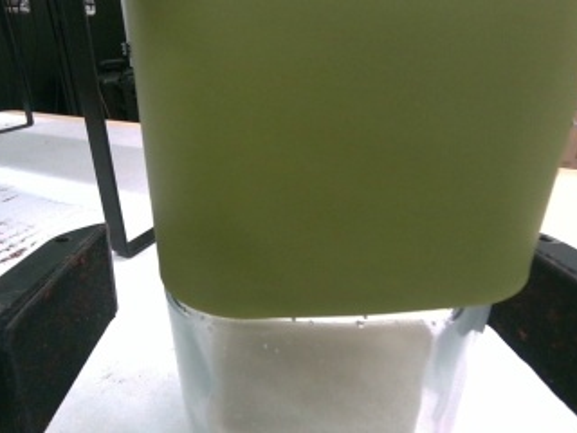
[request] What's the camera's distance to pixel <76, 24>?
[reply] About 15.4 cm from the camera.
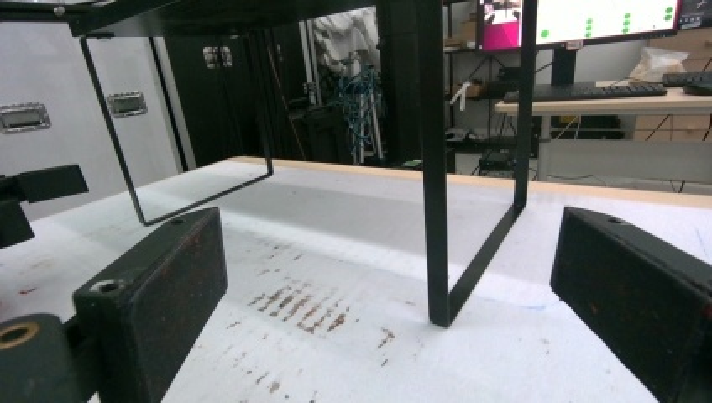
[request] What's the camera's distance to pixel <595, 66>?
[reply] About 216.3 cm from the camera.
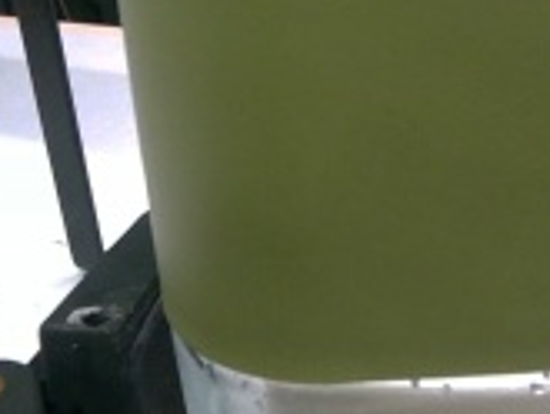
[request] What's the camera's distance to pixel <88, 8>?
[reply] About 207.2 cm from the camera.
